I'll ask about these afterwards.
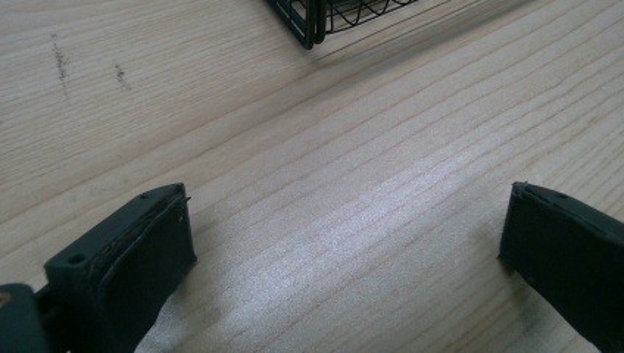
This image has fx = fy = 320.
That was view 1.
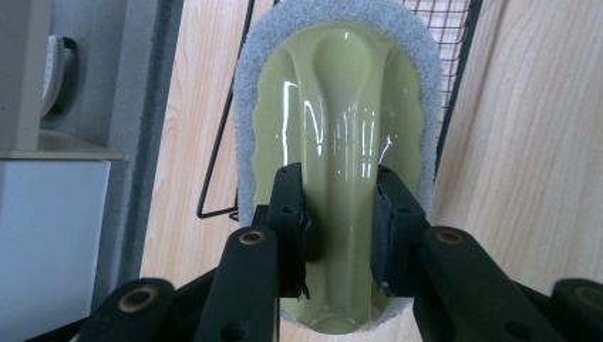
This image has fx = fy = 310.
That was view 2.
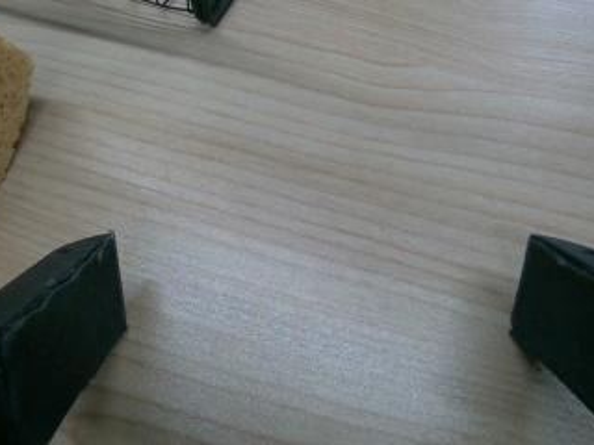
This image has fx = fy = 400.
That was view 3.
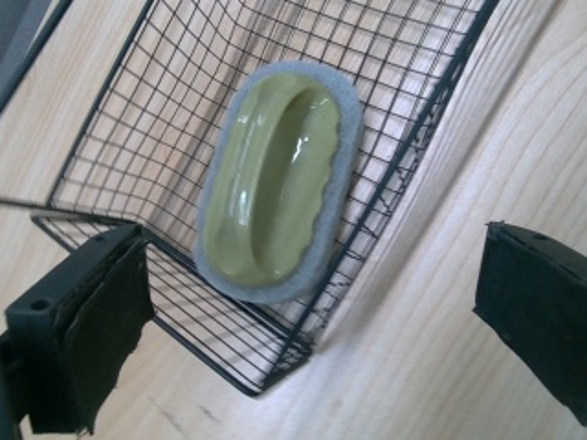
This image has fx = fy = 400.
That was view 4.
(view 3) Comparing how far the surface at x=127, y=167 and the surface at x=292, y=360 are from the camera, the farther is the surface at x=127, y=167.
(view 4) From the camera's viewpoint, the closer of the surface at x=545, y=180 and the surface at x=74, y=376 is the surface at x=74, y=376.
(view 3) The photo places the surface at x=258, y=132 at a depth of 12.2 cm.
